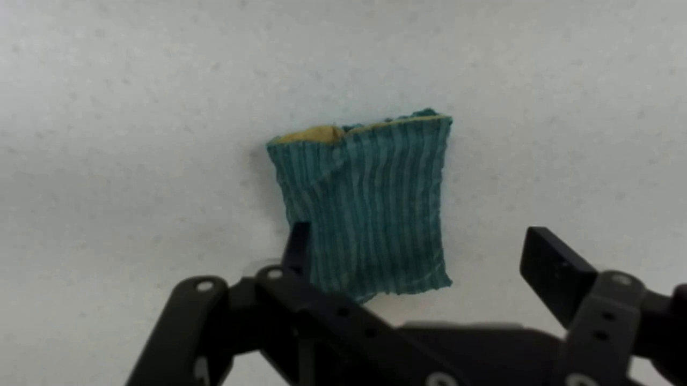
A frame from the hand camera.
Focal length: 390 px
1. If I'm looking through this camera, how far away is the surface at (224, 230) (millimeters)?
212mm
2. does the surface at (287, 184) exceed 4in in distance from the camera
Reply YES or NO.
YES
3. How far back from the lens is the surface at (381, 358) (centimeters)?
7.5cm
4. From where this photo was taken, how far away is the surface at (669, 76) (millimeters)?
185mm
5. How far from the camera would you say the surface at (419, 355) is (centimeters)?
7.5cm
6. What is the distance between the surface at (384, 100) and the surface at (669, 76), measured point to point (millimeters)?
134mm
